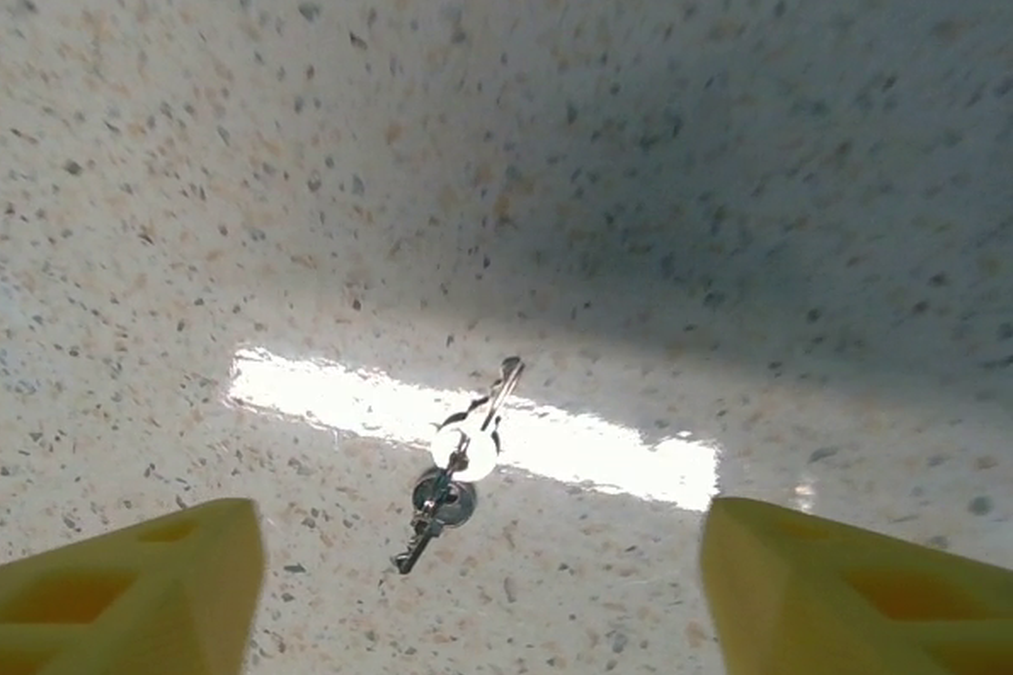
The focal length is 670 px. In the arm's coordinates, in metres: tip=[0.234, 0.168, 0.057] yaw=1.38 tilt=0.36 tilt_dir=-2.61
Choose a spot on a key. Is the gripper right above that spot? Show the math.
Key: pixel (460, 464)
Spot straight below the gripper: (535, 404)
Offset right in the picture ≈ -0.016 m
Offset up in the picture ≈ -0.015 m
Picture right, in the arm's axes = (cos(yaw), sin(yaw)) = (cos(1.38), sin(1.38)) = (0.190, 0.982)
Picture up, in the arm's axes = (-sin(yaw), cos(yaw)) = (-0.982, 0.190)
Move = offset right * picture right + offset up * picture up = -0.016 * (0.190, 0.982) + (-0.015) * (-0.982, 0.190) = (0.012, -0.019) m
Target = tip + move = (0.234, 0.168) + (0.012, -0.019) = (0.246, 0.149) m
Length of the move = sqrt(0.012^2 + (-0.019)^2) = 0.022 m
Lined up (within 0.02 m)? 0.022 >= 0.02, so no
